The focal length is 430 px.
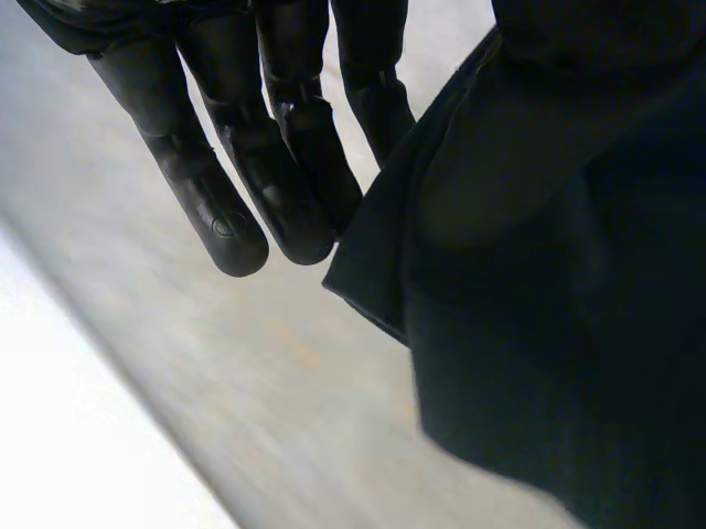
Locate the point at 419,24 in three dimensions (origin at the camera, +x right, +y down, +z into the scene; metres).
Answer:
(0.097, -0.360, 0.635)

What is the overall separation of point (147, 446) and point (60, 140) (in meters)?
0.583

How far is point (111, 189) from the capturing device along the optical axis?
2.441 feet

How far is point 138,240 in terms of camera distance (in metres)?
0.708

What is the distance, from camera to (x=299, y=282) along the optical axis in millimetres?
612

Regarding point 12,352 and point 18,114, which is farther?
point 18,114

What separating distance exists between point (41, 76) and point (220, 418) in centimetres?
76.3

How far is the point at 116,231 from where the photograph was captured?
72.5 cm

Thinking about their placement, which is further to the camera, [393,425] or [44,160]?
[44,160]

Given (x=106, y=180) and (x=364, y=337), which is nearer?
(x=364, y=337)

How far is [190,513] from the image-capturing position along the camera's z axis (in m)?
0.587

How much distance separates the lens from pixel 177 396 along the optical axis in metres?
0.638

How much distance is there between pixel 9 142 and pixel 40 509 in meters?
0.687

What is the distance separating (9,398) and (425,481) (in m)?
0.551

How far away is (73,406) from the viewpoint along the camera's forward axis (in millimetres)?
609

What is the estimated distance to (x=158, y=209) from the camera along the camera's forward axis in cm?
70.7

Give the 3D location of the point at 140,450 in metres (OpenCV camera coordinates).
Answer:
(-0.305, 0.261, 0.614)
